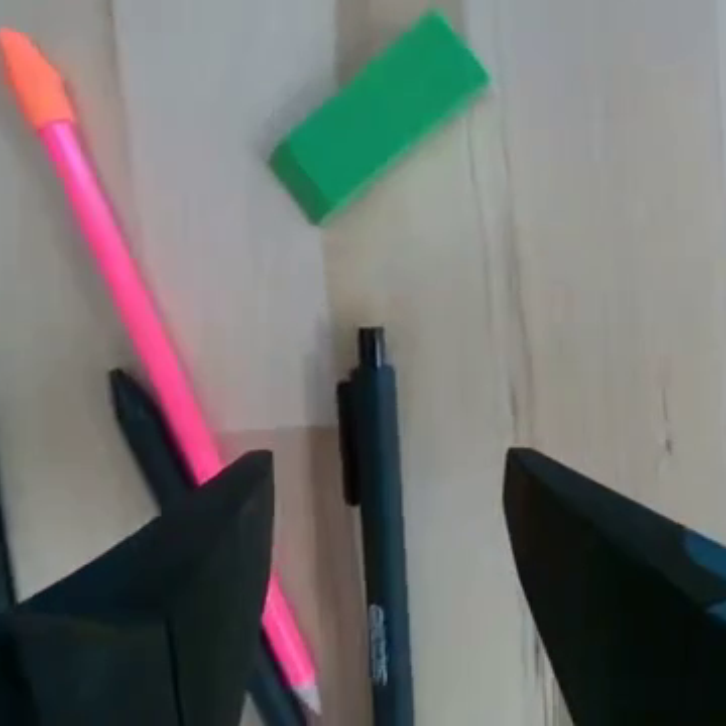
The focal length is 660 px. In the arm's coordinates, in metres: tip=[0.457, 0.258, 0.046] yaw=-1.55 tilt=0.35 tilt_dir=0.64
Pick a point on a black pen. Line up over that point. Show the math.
Black pen: at (366, 394)
Where the gripper would land: (422, 430)
Gap right in the image ≈ -0.012 m
Gap up in the image ≈ 0.009 m
Image right, in the arm's axes = (cos(yaw), sin(yaw)) = (cos(-1.55), sin(-1.55)) = (0.021, -1.000)
Image up, in the arm's axes = (-sin(yaw), cos(yaw)) = (1.000, 0.021)
Move = gap right · image right + gap up · image up = -0.012 · (0.021, -1.000) + 0.009 · (1.000, 0.021) = (0.009, 0.012) m
Goal = tip + move = (0.457, 0.258) + (0.009, 0.012) = (0.466, 0.270) m
Length of the move = √(0.009² + 0.012²) = 0.015 m
Lined up before the move (within 0.02 m)? 0.015 < 0.02, so yes
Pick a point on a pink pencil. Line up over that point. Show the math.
Pink pencil: at (33, 77)
Where the gripper would land: (422, 430)
Gap right in the image ≈ -0.091 m
Gap up in the image ≈ 0.083 m
Image right, in the arm's axes = (cos(yaw), sin(yaw)) = (cos(-1.55), sin(-1.55)) = (0.021, -1.000)
Image up, in the arm's axes = (-sin(yaw), cos(yaw)) = (1.000, 0.021)
Move = gap right · image right + gap up · image up = -0.091 · (0.021, -1.000) + 0.083 · (1.000, 0.021) = (0.081, 0.093) m
Goal = tip + move = (0.457, 0.258) + (0.081, 0.093) = (0.538, 0.351) m
Length of the move = √(0.081² + 0.093²) = 0.123 m
Lined up before the move (within 0.02 m)? 0.123 ≥ 0.02, so no
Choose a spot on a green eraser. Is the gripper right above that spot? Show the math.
Green eraser: at (418, 81)
Where the gripper would land: (422, 430)
Gap right in the image ≈ 0.000 m
Gap up in the image ≈ 0.076 m
Image right, in the arm's axes = (cos(yaw), sin(yaw)) = (cos(-1.55), sin(-1.55)) = (0.021, -1.000)
Image up, in the arm's axes = (-sin(yaw), cos(yaw)) = (1.000, 0.021)
Move = gap right · image right + gap up · image up = 0.000 · (0.021, -1.000) + 0.076 · (1.000, 0.021) = (0.076, 0.002) m
Goal = tip + move = (0.457, 0.258) + (0.076, 0.002) = (0.533, 0.260) m
Length of the move = √(0.076² + 0.002²) = 0.076 m
Lined up (within 0.02 m)? 0.076 ≥ 0.02, so no
